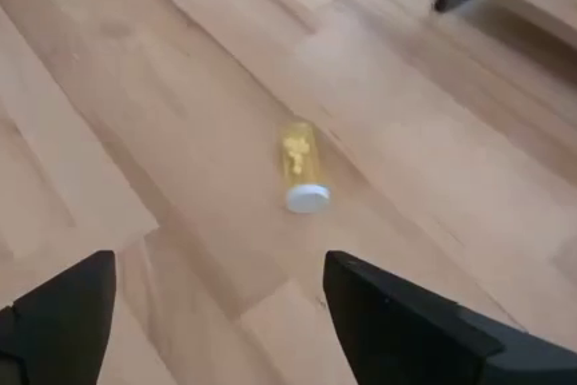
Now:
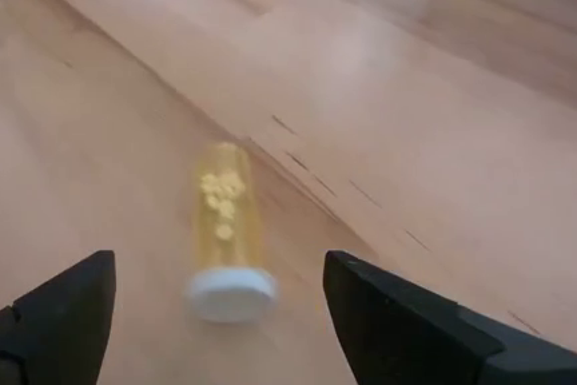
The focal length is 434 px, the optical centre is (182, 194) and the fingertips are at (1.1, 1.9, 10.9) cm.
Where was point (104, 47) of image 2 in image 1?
[210, 45]
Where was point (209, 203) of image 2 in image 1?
[289, 154]
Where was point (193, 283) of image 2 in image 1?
[286, 193]
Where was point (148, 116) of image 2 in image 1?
[245, 98]
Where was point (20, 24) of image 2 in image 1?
[145, 16]
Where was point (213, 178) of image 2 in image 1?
[292, 141]
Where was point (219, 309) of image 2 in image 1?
[299, 205]
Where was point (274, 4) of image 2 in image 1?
[322, 27]
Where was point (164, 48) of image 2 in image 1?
[251, 51]
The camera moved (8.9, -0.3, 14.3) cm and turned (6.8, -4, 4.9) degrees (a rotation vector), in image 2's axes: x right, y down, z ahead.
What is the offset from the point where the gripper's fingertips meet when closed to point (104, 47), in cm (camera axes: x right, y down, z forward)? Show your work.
Same point in image 1: (210, 45)
Lens distortion: small
Without the rotation = (210, 45) rotated by (-6.8, 4, -4.9) degrees = (229, 97)
Disparity in x = 229 − 104 = 125 px
Pixels from centre = 229 − 182 = 47 px
Depth = (focal length × move right − pixels from centre × move ahead) ÷ disparity = (434 × 8.9 − 47 × 14.3) ÷ 125 = (3862.6 − 672.1) ÷ 125 = 3190.5 ÷ 125 = 25.5 cm
Right of the camera = (x − centre x) × depth ÷ focal length = (104 − 182) × 25.5 ÷ 434 = -4.6 cm
Down from the camera = (y − centre y) × depth ÷ focal length = (47 − 194) × 25.5 ÷ 434 = -8.6 cm
Offset = (right, down, depth) − fingertips = (-4.6, -8.6, 25.5) − (1.1, 1.9, 10.9) = (-5.7, -10.5, 14.6) cm
Would closing now pinch that exact spot? no
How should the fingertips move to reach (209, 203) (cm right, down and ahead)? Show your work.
Same point in image 1: (289, 154)
Lens distortion: small
Without the rotation = (289, 154) rotated by (-6.8, 4, -4.9) degrees = (319, 195)
Disparity in x = 319 − 209 = 110 px
Pixels from centre = 319 − 182 = 137 px
Depth = (focal length × move right − pixels from centre × move ahead) ÷ disparity = (434 × 8.9 − 137 × 14.3) ÷ 110 = (3862.6 − 1959.1) ÷ 110 = 1903.5 ÷ 110 = 17.3 cm
Right of the camera = (x − centre x) × depth ÷ focal length = (209 − 182) × 17.3 ÷ 434 = 1.1 cm
Down from the camera = (y − centre y) × depth ÷ focal length = (203 − 194) × 17.3 ÷ 434 = 0.4 cm
Offset = (right, down, depth) − fingertips = (1.1, 0.4, 17.3) − (1.1, 1.9, 10.9) = (0.0, -1.5, 6.4) cm
Would closing now pinch that exact spot? no
